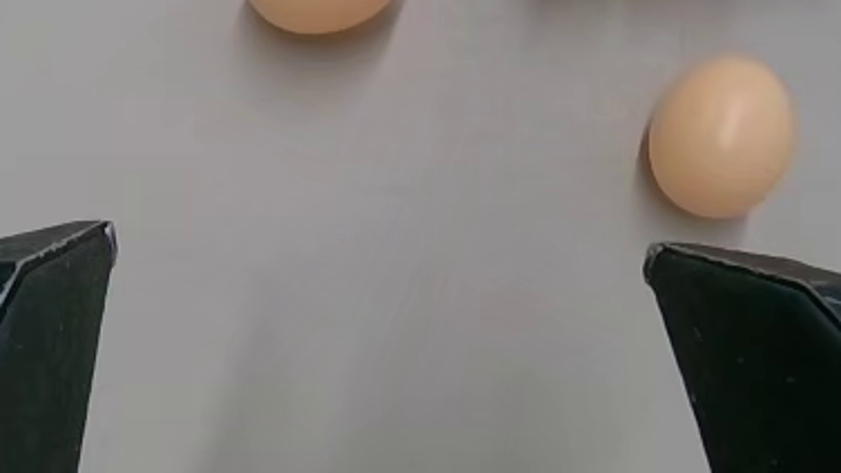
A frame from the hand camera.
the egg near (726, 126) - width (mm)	45
